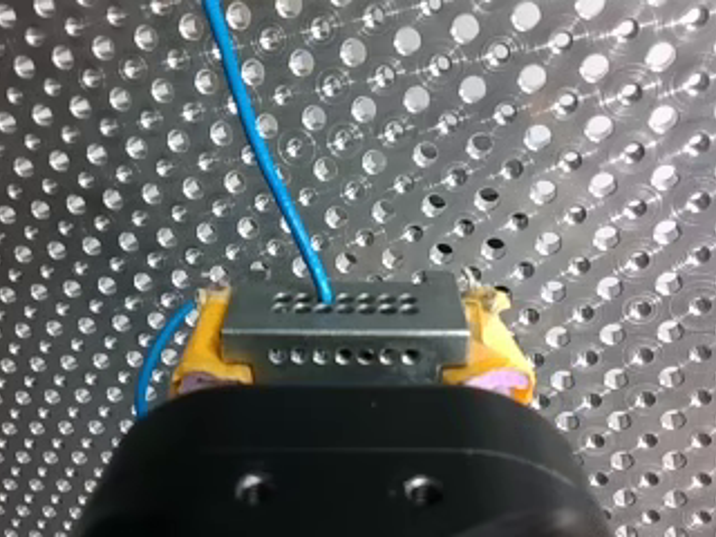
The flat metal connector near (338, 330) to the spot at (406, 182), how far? distance from the flat metal connector near (338, 330) to the spot at (406, 182) is roughly 6 inches
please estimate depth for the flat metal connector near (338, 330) In this image, the depth of the flat metal connector near (338, 330) is roughly 5 inches.
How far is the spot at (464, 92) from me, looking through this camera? Measured from the camera, the spot at (464, 92) is 9 inches away.
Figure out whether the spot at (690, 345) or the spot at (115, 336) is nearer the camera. Between the spot at (115, 336) and the spot at (690, 345), the one more in the foreground is the spot at (690, 345).
